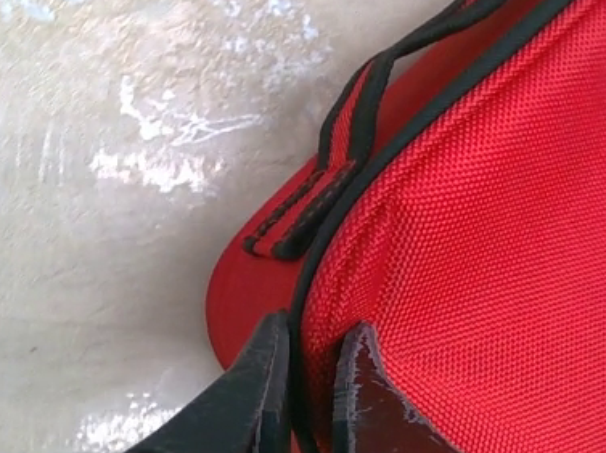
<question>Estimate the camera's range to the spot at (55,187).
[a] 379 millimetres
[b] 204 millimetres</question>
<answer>[b] 204 millimetres</answer>
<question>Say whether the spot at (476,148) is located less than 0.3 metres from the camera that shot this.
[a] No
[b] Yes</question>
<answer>[b] Yes</answer>
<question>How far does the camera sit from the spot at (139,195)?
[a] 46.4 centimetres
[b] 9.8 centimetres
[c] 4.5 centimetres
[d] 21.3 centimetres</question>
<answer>[d] 21.3 centimetres</answer>
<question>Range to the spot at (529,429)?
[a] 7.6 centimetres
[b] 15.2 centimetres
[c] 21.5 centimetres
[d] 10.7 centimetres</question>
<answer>[b] 15.2 centimetres</answer>
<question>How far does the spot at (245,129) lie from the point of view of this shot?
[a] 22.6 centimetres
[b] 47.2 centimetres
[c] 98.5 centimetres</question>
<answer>[a] 22.6 centimetres</answer>
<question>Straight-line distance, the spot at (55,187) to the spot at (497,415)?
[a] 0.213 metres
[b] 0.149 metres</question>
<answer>[b] 0.149 metres</answer>
